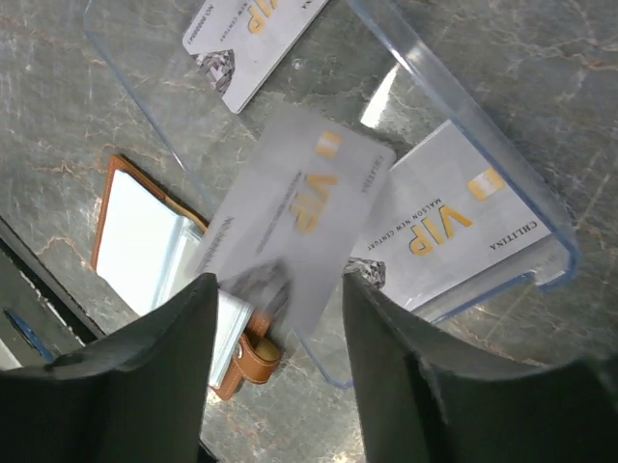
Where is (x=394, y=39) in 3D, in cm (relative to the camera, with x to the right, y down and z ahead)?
(3.6, -8.2, 17.9)

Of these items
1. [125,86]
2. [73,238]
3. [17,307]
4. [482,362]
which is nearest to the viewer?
[482,362]

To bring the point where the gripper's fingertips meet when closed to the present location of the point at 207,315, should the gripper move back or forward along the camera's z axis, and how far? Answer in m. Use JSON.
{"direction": "back", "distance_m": 0.027}

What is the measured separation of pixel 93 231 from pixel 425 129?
0.27m

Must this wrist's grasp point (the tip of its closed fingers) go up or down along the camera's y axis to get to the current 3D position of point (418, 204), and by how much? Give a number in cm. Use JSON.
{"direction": "up", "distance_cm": 2.9}

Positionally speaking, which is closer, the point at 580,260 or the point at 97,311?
the point at 580,260

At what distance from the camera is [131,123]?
10.65 inches

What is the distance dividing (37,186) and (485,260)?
0.36m

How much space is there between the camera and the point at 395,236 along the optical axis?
182 mm

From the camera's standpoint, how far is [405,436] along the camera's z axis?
0.244 feet

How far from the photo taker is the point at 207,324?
121 mm

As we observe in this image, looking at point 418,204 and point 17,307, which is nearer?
point 418,204

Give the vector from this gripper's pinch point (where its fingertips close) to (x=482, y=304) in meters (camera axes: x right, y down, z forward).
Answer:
(0.086, 0.014, 0.038)

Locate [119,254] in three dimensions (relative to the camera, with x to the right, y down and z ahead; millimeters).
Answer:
(-139, 17, 296)

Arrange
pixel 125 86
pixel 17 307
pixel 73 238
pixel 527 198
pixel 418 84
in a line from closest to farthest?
1. pixel 527 198
2. pixel 418 84
3. pixel 125 86
4. pixel 73 238
5. pixel 17 307

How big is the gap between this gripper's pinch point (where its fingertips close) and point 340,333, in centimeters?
9.0

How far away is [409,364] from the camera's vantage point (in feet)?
0.24

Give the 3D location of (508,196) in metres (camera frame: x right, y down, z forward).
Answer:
(0.073, -0.013, 0.157)

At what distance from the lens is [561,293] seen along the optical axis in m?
0.17

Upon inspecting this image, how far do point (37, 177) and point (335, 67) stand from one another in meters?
0.29

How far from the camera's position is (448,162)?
0.17 metres

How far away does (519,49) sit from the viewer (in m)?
0.16

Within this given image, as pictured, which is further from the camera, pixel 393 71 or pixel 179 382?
pixel 393 71

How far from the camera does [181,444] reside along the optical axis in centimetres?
9.2

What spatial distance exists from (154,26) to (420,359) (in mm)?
248

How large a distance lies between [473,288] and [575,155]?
2.55 inches

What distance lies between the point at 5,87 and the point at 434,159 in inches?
14.37
